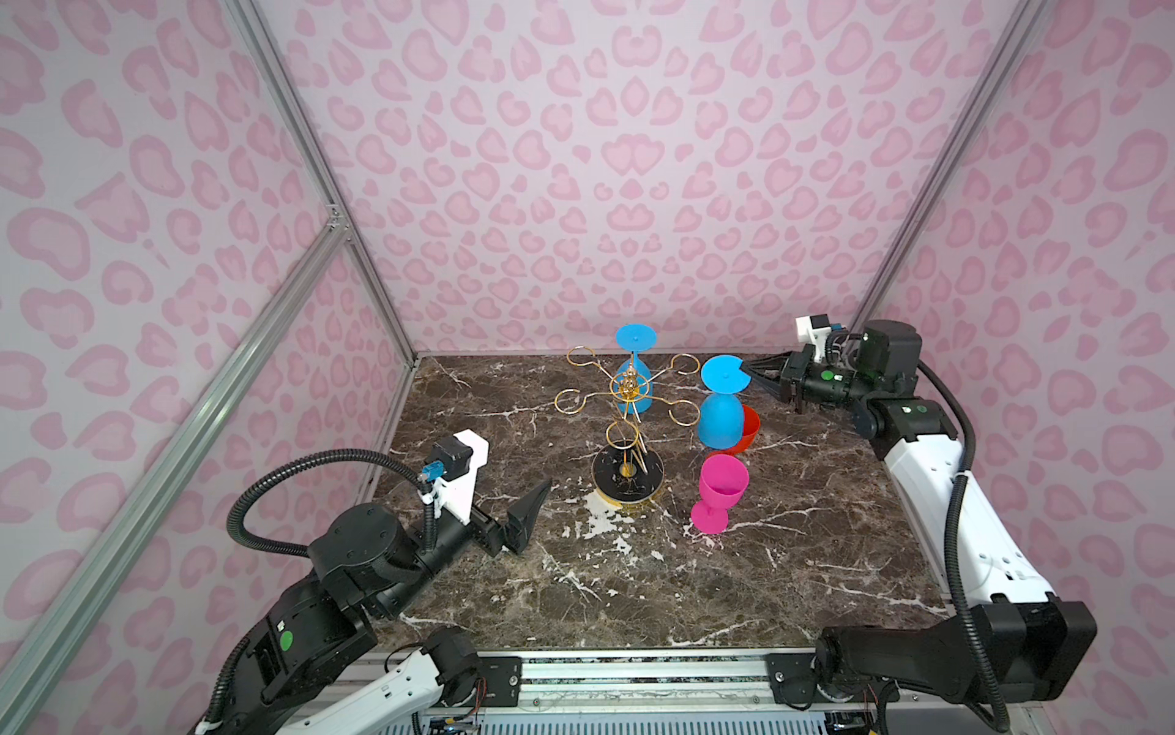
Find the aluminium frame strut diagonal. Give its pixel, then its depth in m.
(147, 501), 0.532 m
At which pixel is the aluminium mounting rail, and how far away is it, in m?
(620, 679), 0.760 m
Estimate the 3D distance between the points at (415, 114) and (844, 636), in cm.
110.3
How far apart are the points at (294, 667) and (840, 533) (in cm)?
90.5
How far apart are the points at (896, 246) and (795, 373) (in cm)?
61.5
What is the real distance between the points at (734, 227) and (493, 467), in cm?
74.6
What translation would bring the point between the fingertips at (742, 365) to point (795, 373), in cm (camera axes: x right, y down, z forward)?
4.4, 1.6, -9.2
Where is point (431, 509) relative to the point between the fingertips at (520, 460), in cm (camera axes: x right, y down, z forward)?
-5.6, 2.5, -13.7
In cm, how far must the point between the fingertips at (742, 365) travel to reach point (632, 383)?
17.7
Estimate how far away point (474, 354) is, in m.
1.245
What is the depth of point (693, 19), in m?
0.740
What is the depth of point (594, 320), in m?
1.184
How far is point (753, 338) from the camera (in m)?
1.244
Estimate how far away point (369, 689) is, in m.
0.585
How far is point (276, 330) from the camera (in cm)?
74.5
